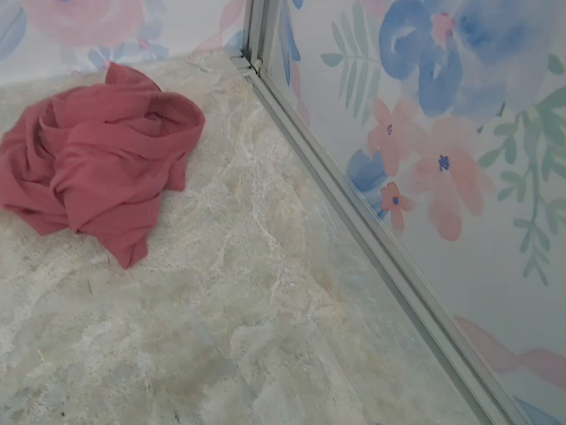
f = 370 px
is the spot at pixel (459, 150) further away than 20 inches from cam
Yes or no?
No.
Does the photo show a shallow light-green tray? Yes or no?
No.
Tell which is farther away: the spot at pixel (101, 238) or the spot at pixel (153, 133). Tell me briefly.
That would be the spot at pixel (153, 133).
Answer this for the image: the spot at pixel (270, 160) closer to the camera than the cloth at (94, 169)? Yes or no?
No.
